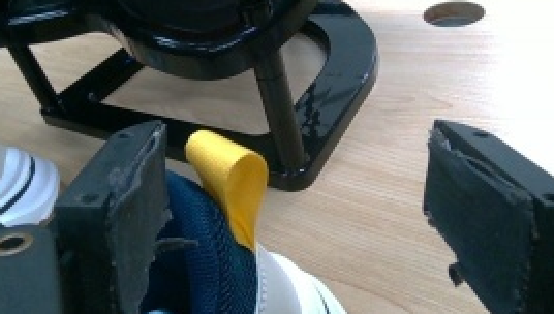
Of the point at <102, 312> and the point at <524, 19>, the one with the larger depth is the point at <524, 19>.
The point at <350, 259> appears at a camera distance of 23.0cm.
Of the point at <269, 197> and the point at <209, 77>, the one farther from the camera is the point at <269, 197>.
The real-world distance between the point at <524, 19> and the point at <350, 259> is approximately 26.2cm.
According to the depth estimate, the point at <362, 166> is 27.6cm from the camera.
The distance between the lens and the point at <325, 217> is 25.2cm.
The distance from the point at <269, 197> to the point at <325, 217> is 3.9cm.
